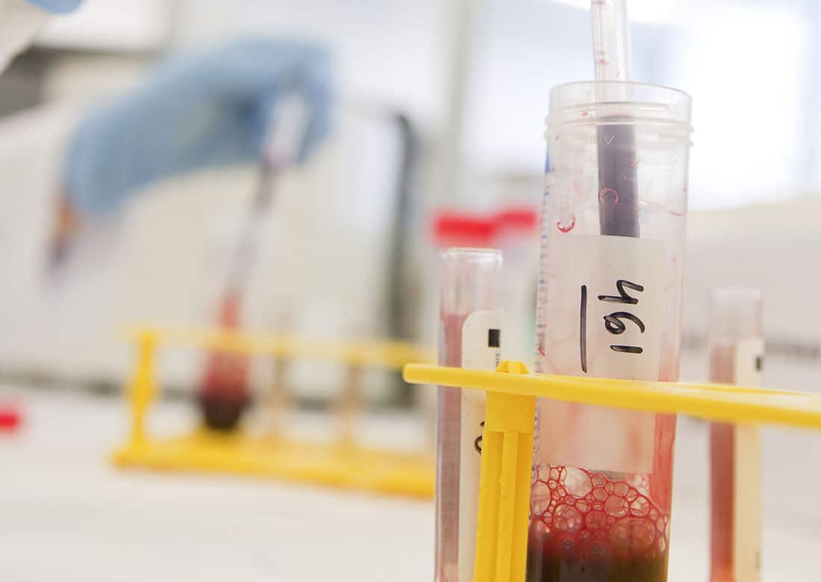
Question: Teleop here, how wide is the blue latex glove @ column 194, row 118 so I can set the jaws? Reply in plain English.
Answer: That'd be about 8.0 cm.

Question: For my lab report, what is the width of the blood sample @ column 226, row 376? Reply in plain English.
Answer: 2.5 cm

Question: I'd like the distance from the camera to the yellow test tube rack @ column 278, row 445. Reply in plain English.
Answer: Approximately 63.7 cm.

